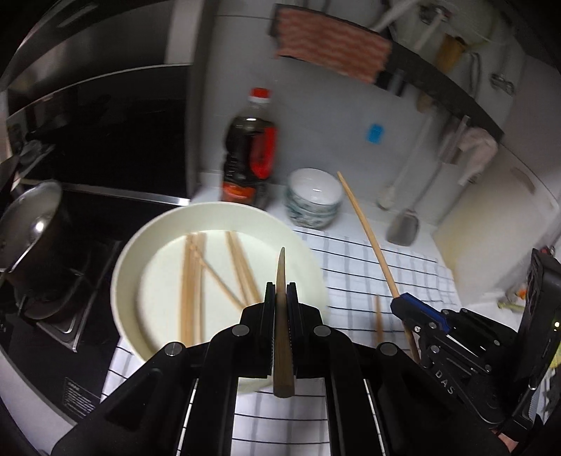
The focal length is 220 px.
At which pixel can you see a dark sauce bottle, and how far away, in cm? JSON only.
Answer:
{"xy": [249, 154], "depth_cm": 35.5}

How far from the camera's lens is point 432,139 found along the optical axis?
0.379m

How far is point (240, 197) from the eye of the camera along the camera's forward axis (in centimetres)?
39.9

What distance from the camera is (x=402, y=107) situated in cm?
34.4

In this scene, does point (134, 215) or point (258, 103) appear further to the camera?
point (134, 215)

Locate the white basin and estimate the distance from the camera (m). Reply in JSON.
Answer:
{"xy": [117, 288], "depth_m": 0.213}

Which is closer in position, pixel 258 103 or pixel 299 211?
pixel 258 103

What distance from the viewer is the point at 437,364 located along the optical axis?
91 millimetres

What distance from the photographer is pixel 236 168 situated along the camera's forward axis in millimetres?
370

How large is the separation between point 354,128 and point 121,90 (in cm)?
47.9

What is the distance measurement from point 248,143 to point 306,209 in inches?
6.49

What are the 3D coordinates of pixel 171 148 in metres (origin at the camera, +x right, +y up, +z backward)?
(-0.211, 0.166, -0.355)

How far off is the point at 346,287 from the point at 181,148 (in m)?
0.413

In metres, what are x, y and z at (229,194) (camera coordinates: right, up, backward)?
(-0.099, 0.078, -0.401)

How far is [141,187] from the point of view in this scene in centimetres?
41.6

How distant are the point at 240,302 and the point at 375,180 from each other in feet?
1.373

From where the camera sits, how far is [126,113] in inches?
11.25

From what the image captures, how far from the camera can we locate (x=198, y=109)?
1.166ft

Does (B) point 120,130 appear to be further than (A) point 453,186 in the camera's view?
No

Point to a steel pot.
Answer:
(32,225)
